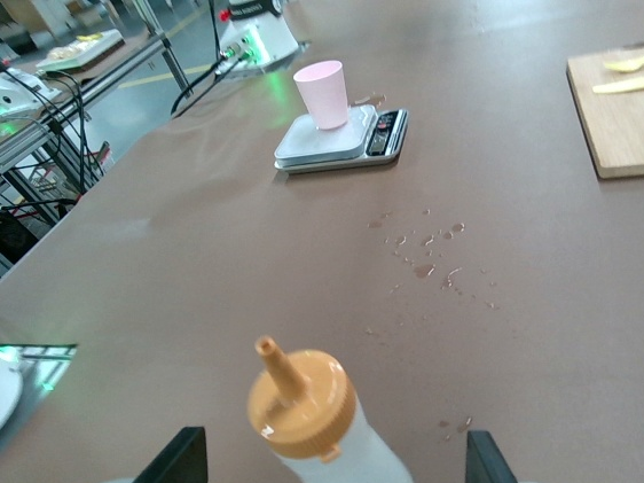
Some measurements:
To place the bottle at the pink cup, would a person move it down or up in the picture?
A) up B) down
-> A
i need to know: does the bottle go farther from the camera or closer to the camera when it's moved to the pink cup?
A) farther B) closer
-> A
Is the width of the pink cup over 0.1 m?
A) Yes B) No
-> B
